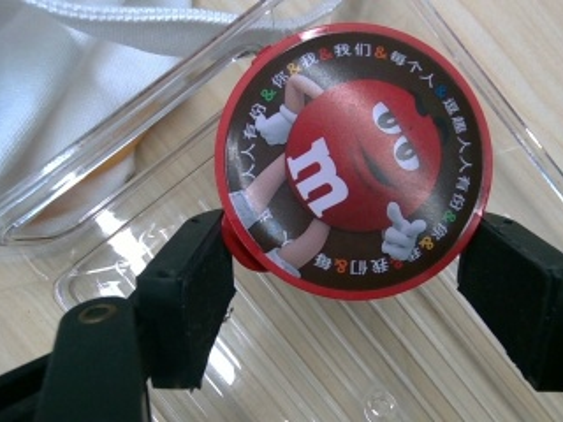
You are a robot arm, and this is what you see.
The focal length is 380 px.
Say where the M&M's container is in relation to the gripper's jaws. The M&M's container is between the two black jaws of the gripper.
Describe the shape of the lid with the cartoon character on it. The lid is round.
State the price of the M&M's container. Can't tell from the photo.
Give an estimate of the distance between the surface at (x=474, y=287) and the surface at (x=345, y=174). Approximately 4.4 cm
